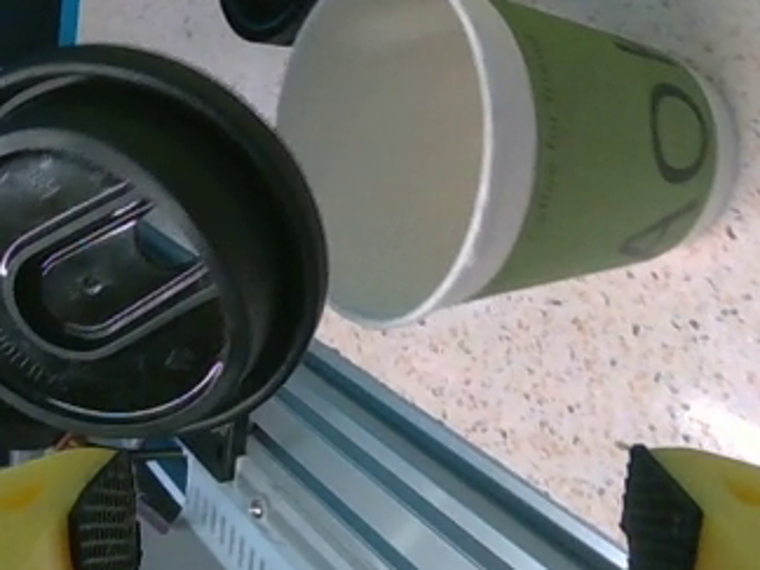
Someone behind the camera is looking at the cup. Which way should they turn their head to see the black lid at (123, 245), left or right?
left
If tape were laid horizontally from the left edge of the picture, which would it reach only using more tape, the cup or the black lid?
the cup
